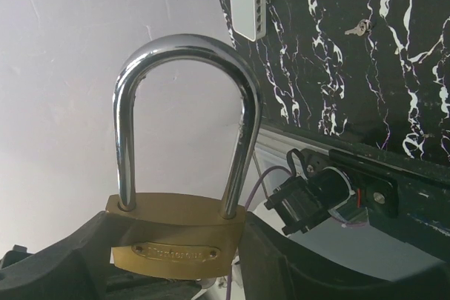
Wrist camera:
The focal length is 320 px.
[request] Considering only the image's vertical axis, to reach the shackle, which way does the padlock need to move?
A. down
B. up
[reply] B
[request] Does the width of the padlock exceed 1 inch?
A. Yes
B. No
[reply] A
